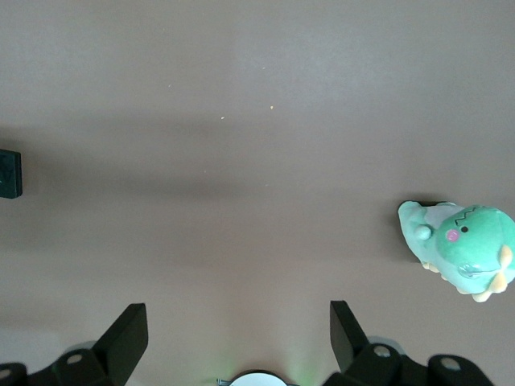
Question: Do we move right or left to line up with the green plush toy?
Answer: The green plush toy lies to the gripper's right.

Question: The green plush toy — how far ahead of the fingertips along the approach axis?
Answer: The fingertips would draw level with the green plush toy after a forward move of 0.240 m.

